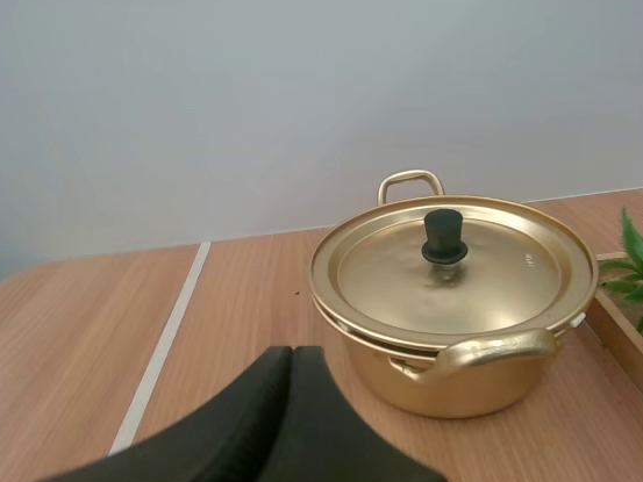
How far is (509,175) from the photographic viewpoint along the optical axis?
1.524ft

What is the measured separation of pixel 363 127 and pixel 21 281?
39.2cm

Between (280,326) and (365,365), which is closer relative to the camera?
(365,365)

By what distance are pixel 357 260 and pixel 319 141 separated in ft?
0.612

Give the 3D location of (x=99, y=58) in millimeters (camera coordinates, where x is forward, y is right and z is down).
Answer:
(408, -195, -160)

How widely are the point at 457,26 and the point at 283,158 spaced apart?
200mm

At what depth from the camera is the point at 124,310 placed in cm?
41.0

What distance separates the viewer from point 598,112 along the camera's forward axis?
42.8 cm

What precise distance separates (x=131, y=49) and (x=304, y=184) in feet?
0.640

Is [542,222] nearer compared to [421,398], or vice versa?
[421,398]

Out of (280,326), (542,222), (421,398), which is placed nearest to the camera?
(421,398)

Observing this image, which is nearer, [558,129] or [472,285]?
[472,285]

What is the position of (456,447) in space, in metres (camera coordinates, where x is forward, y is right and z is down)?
(0.243, 0.074, 0.115)

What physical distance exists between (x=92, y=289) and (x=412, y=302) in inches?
13.51

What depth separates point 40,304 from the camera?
0.439 metres

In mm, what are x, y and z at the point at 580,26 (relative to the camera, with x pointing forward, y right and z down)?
(388, 228, -189)

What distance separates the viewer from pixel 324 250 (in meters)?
0.311

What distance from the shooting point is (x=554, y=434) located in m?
0.239

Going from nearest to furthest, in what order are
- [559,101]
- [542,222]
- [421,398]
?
[421,398], [542,222], [559,101]

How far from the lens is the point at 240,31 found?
1.296ft

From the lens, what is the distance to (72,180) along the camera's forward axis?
0.470m

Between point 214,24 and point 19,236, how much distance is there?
31.9 cm

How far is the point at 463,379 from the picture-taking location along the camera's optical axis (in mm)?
225
